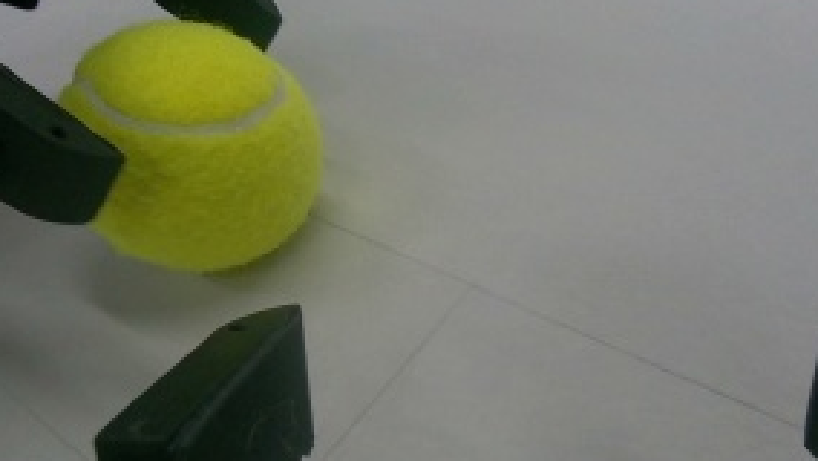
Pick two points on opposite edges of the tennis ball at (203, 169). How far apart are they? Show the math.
Real span ≈ 6.3 cm
Edges: (166, 21), (228, 267)
Span in pixels = √((228 - 166)² + (267 - 21)²) = 254 px
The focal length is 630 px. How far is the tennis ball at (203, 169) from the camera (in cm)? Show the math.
Depth = focal length · real span / span in pixels = 630 · 6.3 / 254 = 15.6 cm
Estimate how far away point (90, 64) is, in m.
0.149
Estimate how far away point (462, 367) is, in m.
0.159
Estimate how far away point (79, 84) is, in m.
0.148
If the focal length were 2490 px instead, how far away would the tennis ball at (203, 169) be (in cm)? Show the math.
Depth = focal length · real span / span in pixels = 2490 · 6.3 / 254 = 61.8 cm
